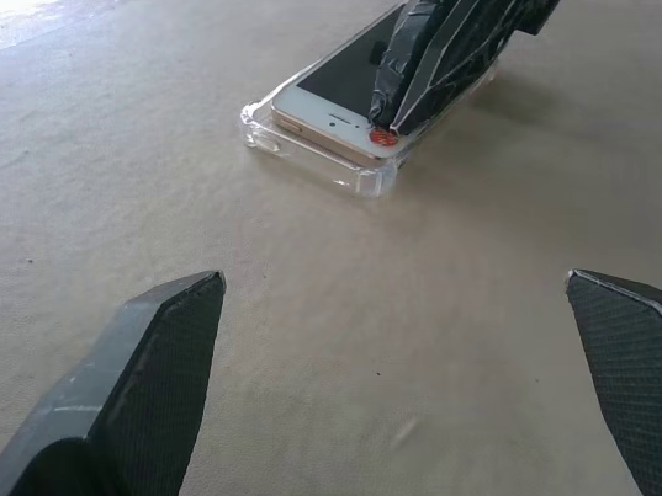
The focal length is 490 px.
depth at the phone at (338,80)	18.5 centimetres
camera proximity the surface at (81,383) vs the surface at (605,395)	the surface at (81,383)
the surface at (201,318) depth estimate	9.0 centimetres
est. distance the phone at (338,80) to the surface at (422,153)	4.2 centimetres
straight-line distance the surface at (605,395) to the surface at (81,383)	8.6 centimetres
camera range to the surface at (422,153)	17.9 centimetres
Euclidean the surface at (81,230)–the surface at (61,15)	14.2 centimetres
